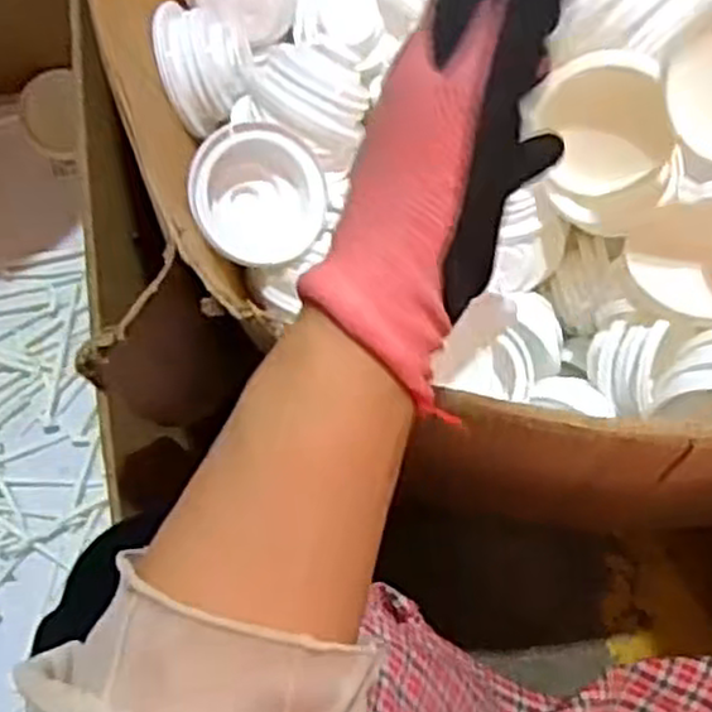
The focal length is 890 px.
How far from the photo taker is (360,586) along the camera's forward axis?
305mm

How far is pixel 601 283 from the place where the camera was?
583mm

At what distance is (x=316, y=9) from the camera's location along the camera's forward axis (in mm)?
547

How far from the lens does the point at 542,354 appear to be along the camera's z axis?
0.569 m

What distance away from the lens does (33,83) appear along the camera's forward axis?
825 millimetres

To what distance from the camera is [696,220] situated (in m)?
0.510

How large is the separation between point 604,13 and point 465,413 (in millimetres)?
248

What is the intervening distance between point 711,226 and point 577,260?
0.107 m

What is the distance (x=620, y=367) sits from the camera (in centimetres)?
52.9

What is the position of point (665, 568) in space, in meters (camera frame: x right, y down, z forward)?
(0.269, 0.187, 0.759)

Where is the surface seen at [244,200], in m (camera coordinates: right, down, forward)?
(-0.063, -0.086, 0.516)

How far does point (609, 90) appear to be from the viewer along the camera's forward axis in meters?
0.511

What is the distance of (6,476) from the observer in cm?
80.0

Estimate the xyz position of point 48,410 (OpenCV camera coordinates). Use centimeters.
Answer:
(-28.3, 5.4, 81.3)

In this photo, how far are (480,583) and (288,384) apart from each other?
0.573 metres

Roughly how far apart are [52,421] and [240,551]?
585mm

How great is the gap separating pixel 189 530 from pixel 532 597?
0.584 meters
